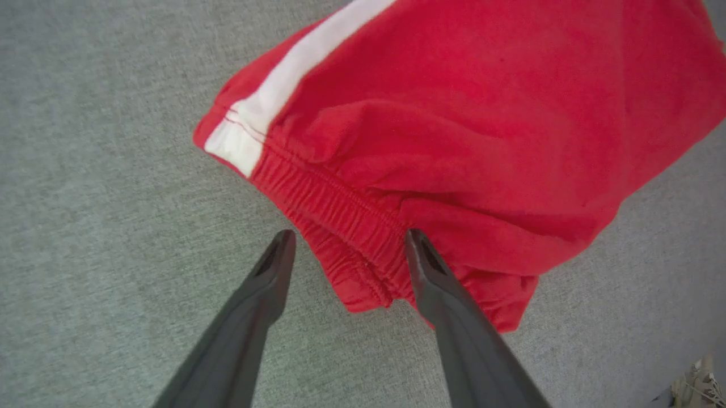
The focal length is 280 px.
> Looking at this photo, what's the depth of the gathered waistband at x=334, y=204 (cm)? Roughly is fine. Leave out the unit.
11
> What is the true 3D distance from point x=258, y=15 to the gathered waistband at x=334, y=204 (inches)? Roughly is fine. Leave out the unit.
4
